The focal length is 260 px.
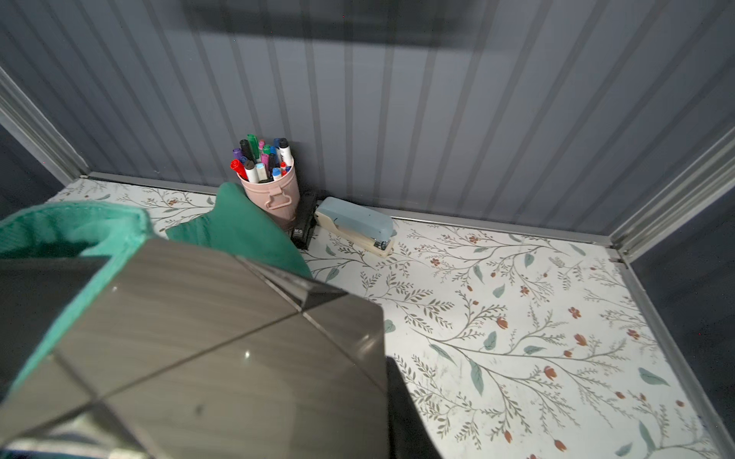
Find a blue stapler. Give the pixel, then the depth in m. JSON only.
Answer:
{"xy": [356, 227], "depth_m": 0.443}

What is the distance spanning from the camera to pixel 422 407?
1.049 feet

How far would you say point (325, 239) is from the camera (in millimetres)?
479

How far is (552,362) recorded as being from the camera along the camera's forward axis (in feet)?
1.16

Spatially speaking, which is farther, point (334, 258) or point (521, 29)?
point (334, 258)

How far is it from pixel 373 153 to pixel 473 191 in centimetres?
20.3

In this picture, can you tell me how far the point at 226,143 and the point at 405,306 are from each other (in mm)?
438

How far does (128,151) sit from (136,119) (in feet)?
0.35

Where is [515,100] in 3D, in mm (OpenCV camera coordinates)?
(228, -166, 367)

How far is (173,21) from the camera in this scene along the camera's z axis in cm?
37.0

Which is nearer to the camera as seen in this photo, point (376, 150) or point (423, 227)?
point (376, 150)

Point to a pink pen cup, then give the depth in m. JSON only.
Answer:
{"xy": [270, 186], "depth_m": 0.409}

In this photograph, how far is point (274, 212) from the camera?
44.5 cm

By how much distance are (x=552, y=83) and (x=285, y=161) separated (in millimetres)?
399

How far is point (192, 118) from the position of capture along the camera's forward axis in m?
0.48

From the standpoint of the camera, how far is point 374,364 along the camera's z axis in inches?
2.74

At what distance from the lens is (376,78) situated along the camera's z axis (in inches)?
14.90

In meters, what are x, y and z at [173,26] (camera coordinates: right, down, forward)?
(-0.265, -0.270, 0.374)

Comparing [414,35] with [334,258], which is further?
[334,258]
